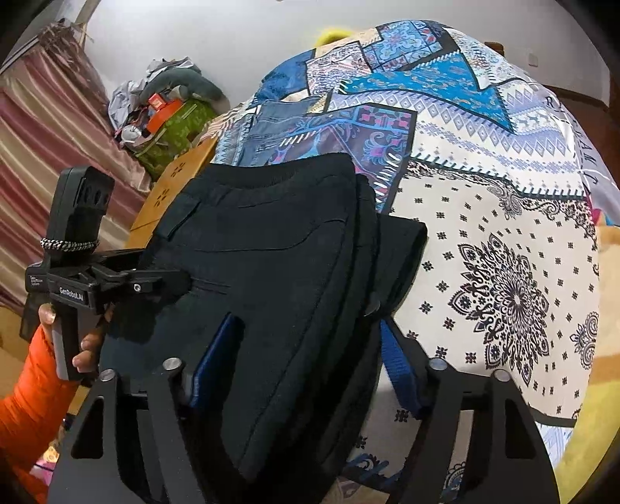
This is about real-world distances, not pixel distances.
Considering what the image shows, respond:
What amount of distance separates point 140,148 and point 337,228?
1.851 meters

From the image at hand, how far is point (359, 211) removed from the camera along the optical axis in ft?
0.434

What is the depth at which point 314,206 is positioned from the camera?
0.142m

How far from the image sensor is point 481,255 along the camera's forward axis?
12.7 cm

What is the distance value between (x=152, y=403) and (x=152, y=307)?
129 mm

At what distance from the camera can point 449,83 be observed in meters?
0.231

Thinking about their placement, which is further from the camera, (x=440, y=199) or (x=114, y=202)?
(x=114, y=202)

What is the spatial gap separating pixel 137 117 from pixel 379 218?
2.001 meters

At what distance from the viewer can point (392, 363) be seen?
0.085 metres

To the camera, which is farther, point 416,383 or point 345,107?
point 345,107

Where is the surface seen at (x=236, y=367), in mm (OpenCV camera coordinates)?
(-30, 50, 97)

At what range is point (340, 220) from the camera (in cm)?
12.7

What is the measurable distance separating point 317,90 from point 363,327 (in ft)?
1.915

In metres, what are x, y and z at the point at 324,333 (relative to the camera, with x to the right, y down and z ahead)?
(0.009, 0.031, 0.094)

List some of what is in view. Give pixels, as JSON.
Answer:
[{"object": "wooden bed board", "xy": [171, 194]}]

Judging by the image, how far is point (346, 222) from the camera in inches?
4.90

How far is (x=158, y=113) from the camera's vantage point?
42.59 inches
